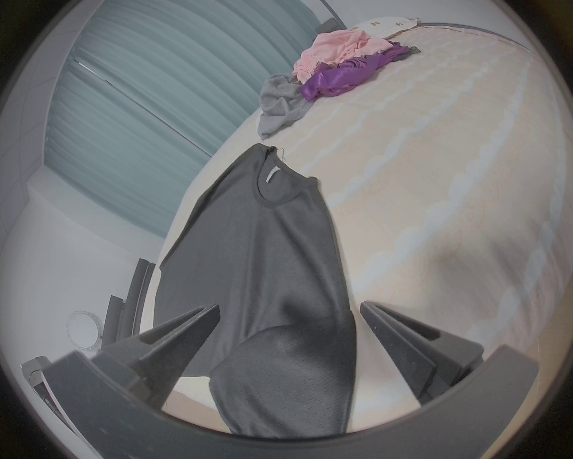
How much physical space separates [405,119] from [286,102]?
27.6cm

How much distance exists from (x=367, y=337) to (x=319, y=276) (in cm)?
5.5

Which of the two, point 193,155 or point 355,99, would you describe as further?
point 193,155

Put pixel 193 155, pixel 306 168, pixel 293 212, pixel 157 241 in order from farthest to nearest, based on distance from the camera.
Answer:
pixel 157 241
pixel 193 155
pixel 306 168
pixel 293 212

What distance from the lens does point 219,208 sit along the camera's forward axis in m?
0.332

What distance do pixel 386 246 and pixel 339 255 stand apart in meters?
0.036

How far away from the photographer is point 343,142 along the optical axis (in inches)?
6.94

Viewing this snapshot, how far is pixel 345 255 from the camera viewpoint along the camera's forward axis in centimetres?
11.6

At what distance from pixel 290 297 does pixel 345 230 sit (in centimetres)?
7.3

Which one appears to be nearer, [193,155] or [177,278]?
[177,278]

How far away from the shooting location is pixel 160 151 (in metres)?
1.261

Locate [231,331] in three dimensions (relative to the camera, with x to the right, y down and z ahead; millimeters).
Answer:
(-61, 112, 145)

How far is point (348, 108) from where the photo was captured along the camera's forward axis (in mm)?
203

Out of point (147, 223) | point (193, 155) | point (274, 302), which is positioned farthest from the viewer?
point (147, 223)

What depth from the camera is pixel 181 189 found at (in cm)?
165.3

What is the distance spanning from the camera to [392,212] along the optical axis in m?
0.105

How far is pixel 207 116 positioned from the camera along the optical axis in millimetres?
1155

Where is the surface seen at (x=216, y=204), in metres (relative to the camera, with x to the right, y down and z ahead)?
(-0.173, -0.060, 0.359)

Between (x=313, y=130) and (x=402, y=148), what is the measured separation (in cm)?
16.4

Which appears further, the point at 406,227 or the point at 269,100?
the point at 269,100

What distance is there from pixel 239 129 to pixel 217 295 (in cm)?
106.8

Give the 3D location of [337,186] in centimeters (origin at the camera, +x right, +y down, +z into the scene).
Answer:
(5.3, -4.4, 15.3)

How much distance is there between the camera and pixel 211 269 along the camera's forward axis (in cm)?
23.4
